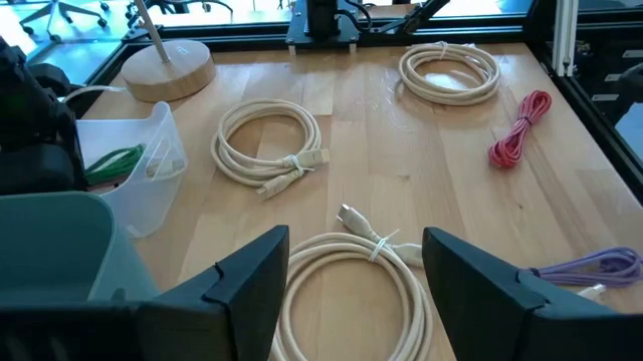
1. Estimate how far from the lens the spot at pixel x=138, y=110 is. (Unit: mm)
The spot at pixel x=138, y=110 sits about 494 mm away.
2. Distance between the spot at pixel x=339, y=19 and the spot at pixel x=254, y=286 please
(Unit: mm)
Straight line: 611 mm.
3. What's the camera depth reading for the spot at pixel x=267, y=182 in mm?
It's 373 mm away.
